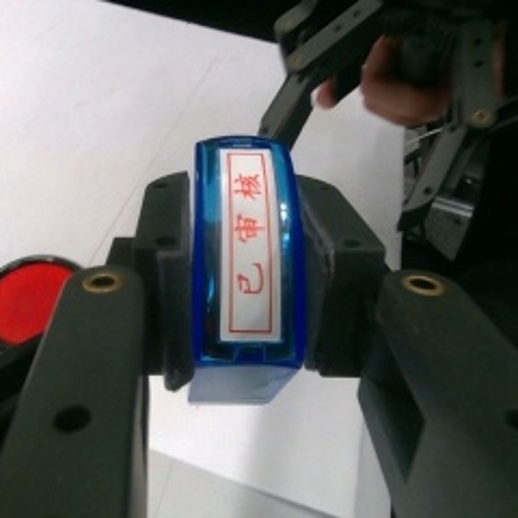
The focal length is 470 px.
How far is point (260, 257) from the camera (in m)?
0.094
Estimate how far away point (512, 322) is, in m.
0.317
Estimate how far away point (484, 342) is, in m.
0.065
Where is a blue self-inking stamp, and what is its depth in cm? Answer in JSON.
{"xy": [247, 234], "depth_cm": 9.6}
